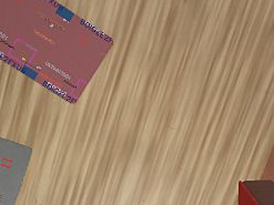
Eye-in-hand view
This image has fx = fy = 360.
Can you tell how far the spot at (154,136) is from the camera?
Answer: The range from the camera to the spot at (154,136) is 26.6 cm.
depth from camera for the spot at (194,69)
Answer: From the lens, the spot at (194,69) is about 26.1 cm away.
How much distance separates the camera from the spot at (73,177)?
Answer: The spot at (73,177) has a depth from the camera of 26.7 cm.
